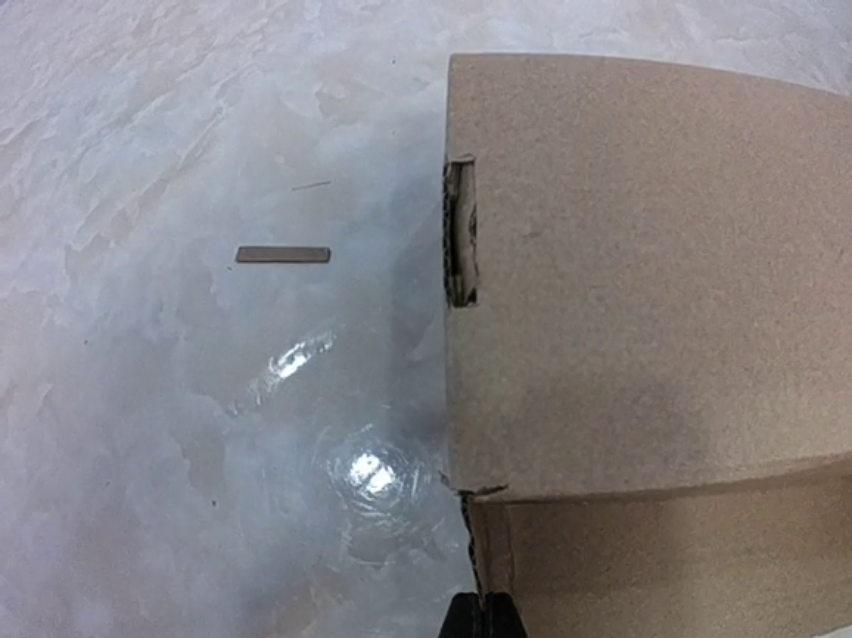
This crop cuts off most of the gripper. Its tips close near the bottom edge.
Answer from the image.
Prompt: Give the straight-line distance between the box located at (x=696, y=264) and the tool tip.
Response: I estimate 7.7 cm.

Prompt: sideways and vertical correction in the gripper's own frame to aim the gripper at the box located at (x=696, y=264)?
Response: It's 3.7 cm to the right and 6.4 cm up in the gripper's frame.

